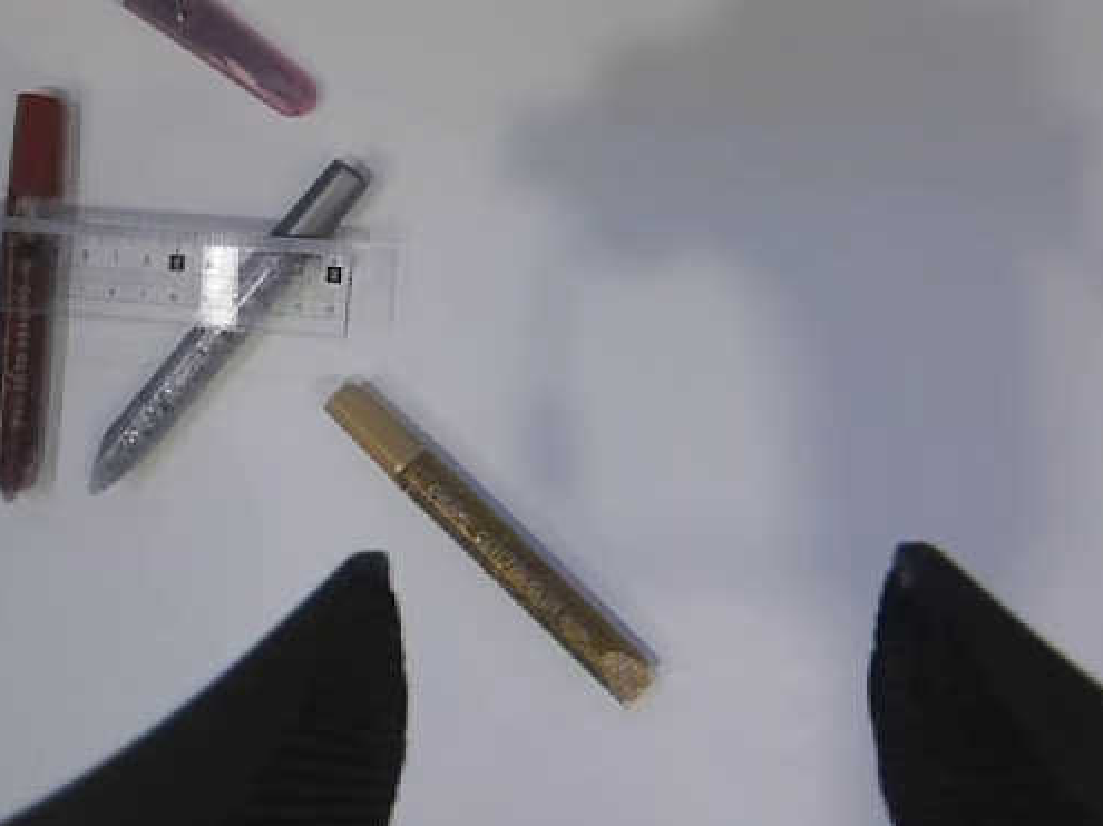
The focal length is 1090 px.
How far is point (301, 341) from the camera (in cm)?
35.0
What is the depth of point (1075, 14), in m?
0.323
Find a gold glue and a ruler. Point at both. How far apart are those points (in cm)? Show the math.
Gold glue: at (491, 542), depth ~ 33.0 cm
Ruler: at (139, 261), depth ~ 34.1 cm
Gap in the image plane ~ 14.0 cm
Depth gap = 34.1 - 33.0 = 1.1 cm
Distance = sqrt(gap in the image plane**2 + depth gap**2) = sqrt(14.0**2 + 1.1**2) = 14.0 cm
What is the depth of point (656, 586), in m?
0.335
